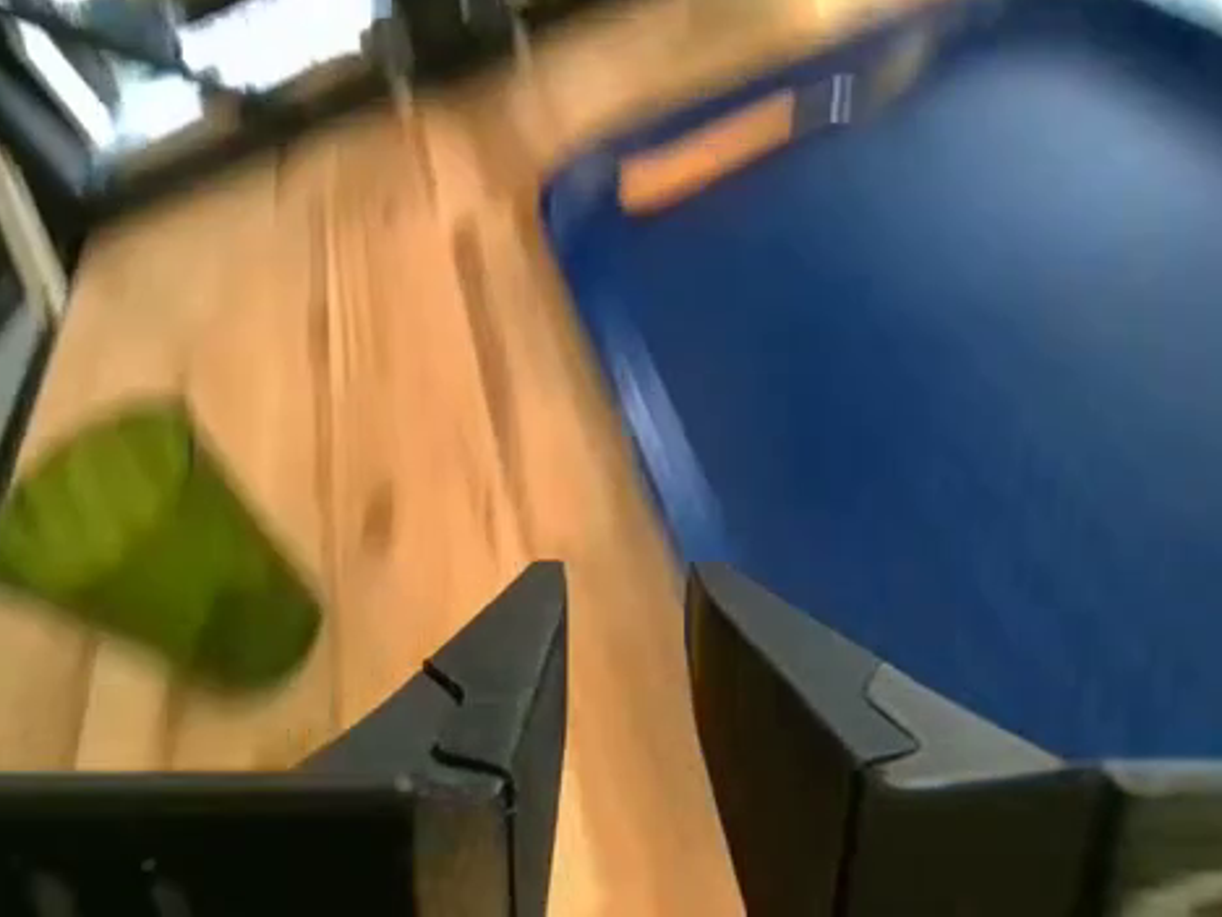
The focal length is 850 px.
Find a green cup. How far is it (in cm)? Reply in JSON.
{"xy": [129, 536], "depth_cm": 28.8}
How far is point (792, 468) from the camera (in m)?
0.353
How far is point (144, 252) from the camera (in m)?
0.693
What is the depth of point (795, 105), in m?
0.504
